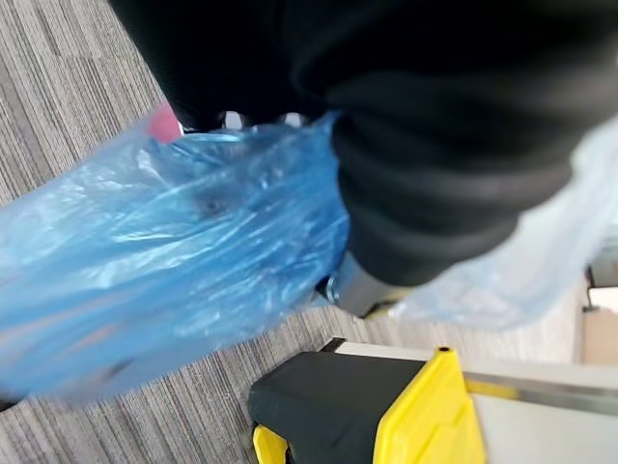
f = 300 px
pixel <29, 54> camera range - 52.4 centimetres
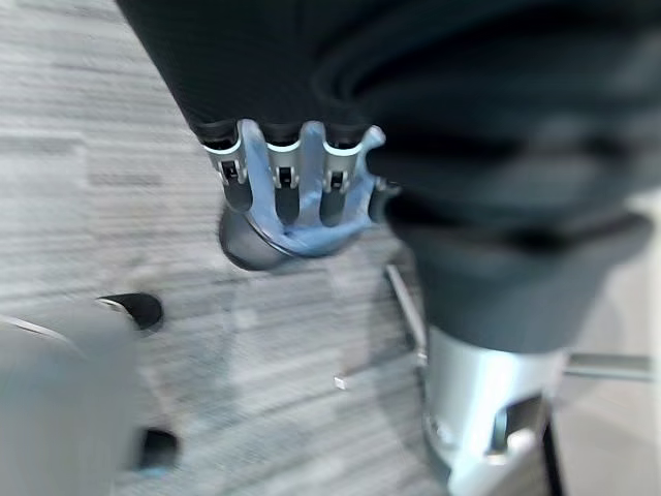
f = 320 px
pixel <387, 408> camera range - 74.5 centimetres
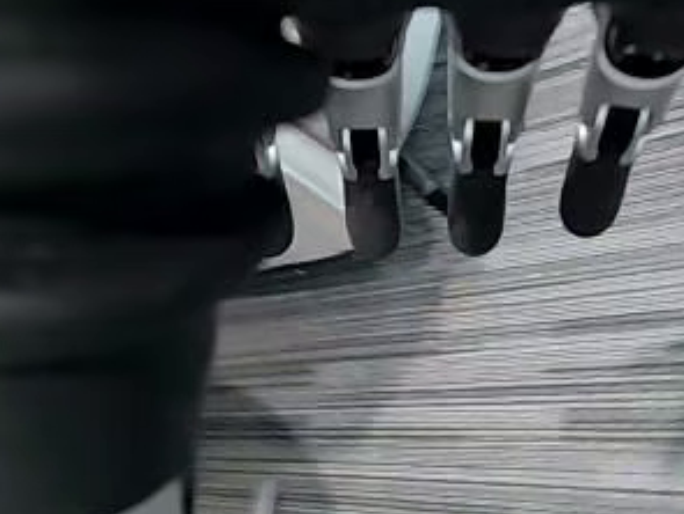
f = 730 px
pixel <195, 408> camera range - 7.4 centimetres
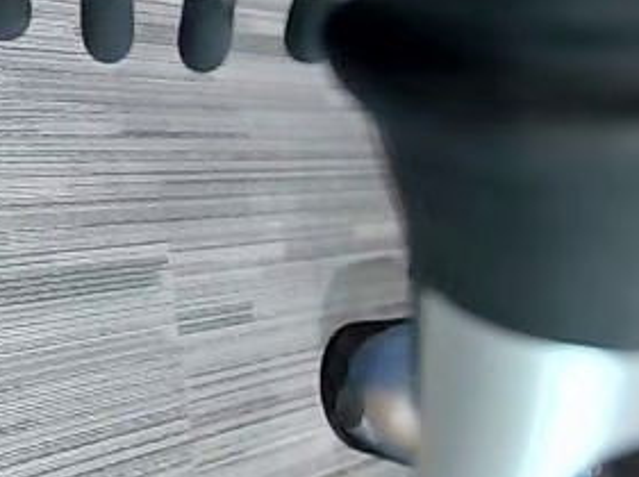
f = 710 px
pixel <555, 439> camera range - 8.9 centimetres
